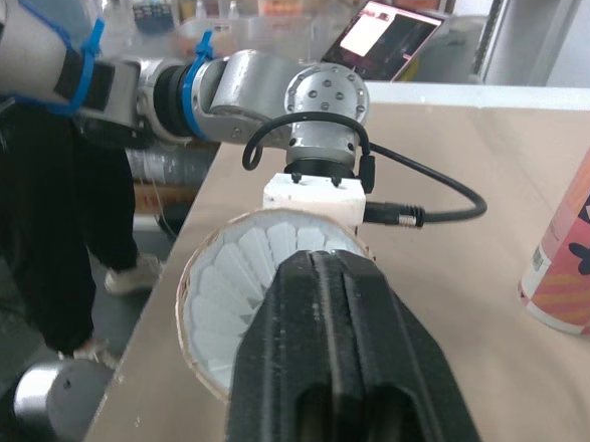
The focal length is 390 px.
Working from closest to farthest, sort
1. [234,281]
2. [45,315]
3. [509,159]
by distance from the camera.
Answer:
[234,281] → [509,159] → [45,315]

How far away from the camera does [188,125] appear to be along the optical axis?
1.069ft

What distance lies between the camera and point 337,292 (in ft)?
0.227

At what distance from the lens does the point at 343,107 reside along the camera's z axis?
0.270 metres

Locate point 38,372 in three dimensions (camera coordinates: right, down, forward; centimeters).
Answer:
(-23.3, 13.8, 35.0)

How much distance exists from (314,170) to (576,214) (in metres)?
0.172

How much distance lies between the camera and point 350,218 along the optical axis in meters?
0.217

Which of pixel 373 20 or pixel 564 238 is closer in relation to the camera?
pixel 564 238

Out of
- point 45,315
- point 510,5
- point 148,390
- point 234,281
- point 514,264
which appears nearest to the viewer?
point 234,281

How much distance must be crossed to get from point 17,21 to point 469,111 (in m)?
0.584

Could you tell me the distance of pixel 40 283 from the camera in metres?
0.841

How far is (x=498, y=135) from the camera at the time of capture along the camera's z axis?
0.552 meters

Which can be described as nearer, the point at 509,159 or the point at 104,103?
the point at 104,103

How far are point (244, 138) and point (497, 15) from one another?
1.220 meters

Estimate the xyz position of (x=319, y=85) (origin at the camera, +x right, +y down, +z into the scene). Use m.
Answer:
(0.017, -0.094, 0.277)

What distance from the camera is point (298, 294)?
69 mm

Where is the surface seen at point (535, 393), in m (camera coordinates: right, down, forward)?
(0.155, 0.112, 0.253)

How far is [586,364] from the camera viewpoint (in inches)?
10.66

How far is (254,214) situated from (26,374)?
0.338m

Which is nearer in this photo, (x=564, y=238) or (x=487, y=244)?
(x=564, y=238)

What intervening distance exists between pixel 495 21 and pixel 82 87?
4.201 ft

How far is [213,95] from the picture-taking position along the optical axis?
1.010 feet

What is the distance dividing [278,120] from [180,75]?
111 millimetres
